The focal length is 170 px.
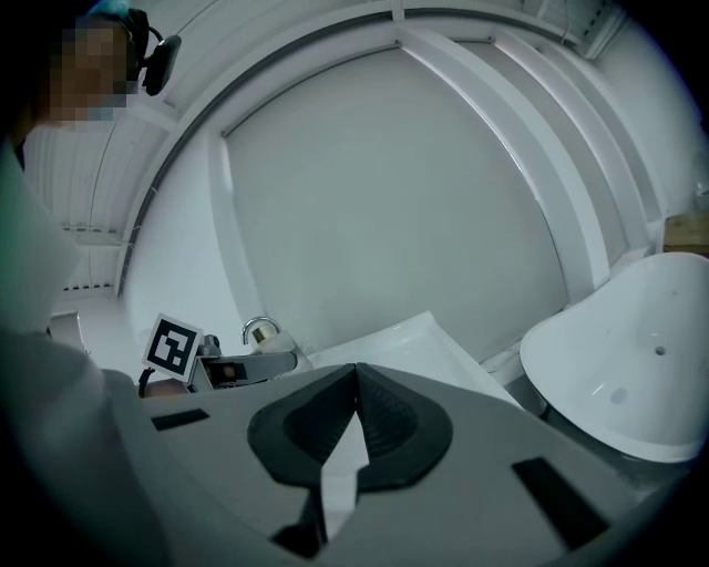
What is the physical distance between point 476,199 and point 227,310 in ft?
4.24

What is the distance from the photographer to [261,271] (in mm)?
842

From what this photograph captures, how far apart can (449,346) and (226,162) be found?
1647mm

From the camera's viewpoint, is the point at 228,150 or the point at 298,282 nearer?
the point at 298,282

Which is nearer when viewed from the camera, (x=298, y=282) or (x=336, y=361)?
(x=336, y=361)

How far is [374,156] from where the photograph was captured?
69.1cm

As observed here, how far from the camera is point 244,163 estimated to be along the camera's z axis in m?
0.85

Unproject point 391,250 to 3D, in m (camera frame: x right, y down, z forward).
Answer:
(0.153, -0.135, 0.702)

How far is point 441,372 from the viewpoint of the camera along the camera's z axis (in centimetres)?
29.6

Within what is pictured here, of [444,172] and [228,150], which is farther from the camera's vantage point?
[228,150]

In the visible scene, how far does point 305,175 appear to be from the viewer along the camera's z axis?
2.506 feet

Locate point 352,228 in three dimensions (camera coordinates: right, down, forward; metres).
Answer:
(-0.014, -0.241, 0.730)

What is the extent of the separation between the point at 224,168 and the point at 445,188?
141.5 centimetres

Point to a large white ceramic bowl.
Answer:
(632,377)

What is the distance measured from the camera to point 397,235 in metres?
0.69

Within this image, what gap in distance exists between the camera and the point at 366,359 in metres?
0.52

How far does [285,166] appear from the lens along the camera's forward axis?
30.95 inches

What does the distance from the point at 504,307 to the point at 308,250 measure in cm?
95.7
